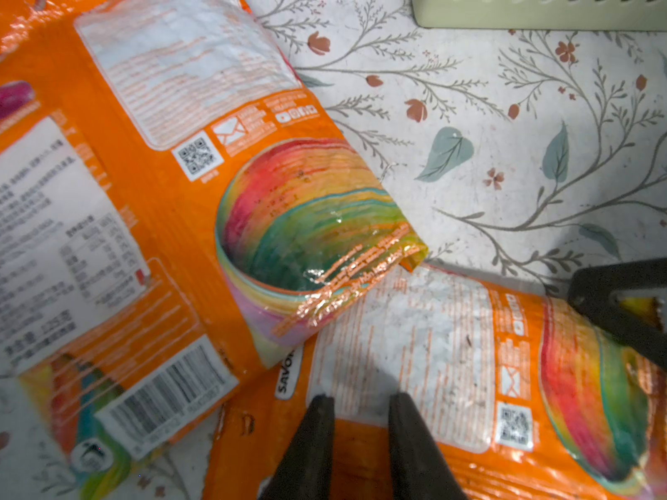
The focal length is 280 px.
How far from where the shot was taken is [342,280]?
0.306 ft

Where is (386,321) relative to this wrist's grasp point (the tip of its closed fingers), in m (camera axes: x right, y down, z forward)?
(0.010, -0.027, 0.001)

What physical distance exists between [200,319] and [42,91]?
0.085 metres

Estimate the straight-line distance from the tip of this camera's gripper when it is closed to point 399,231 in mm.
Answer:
58

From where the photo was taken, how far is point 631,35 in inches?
5.78

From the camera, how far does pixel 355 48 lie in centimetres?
13.6

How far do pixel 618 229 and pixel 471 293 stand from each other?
3.96 inches

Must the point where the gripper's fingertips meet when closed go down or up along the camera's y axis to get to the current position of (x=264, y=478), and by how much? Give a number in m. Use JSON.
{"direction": "down", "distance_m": 0.018}

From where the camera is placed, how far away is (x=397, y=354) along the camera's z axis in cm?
9.2

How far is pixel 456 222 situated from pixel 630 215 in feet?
0.313

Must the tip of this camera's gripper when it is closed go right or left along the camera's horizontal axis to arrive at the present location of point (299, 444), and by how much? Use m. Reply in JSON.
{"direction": "left", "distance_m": 0.017}

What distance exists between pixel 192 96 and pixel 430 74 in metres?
0.109

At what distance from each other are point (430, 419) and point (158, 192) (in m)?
0.109

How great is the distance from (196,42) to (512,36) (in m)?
0.155

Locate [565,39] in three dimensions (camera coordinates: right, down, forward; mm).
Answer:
(129, -110, 144)

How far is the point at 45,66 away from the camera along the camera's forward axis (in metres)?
0.099

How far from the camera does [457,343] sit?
91 millimetres

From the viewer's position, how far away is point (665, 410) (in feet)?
0.294

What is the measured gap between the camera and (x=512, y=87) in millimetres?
138

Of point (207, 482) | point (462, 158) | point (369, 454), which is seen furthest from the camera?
point (462, 158)

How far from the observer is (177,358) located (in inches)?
3.51

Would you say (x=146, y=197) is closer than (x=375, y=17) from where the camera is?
Yes

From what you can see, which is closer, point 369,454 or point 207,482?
point 369,454

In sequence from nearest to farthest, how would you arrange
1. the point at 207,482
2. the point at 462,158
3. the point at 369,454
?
the point at 369,454
the point at 207,482
the point at 462,158

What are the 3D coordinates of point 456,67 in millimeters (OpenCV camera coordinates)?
(63, -87, 138)

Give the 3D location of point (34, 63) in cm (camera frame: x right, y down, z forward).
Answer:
(-9.6, -5.6, 9.9)
